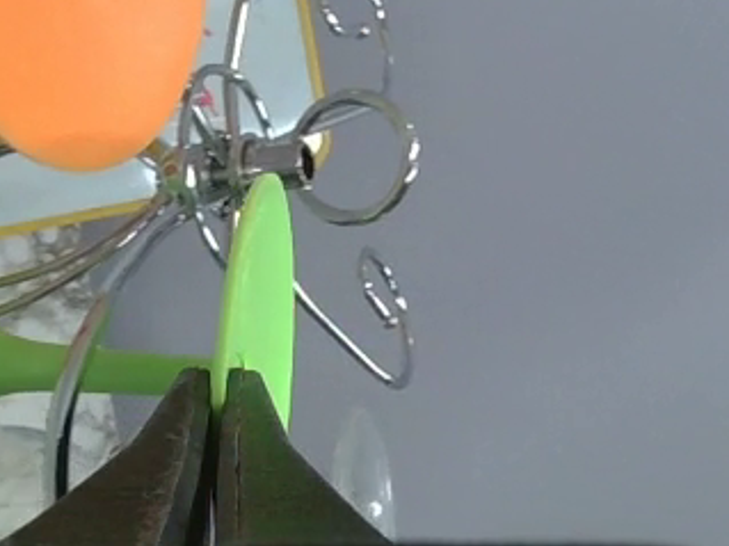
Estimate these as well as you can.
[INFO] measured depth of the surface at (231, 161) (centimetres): 23.1
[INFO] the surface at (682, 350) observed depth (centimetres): 64.8
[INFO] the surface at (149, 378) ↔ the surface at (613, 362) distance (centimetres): 55.7
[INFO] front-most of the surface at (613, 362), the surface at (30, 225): surface at (30, 225)
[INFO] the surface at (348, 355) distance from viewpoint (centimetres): 72.3
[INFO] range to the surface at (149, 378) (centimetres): 15.0
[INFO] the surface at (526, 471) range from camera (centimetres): 69.6
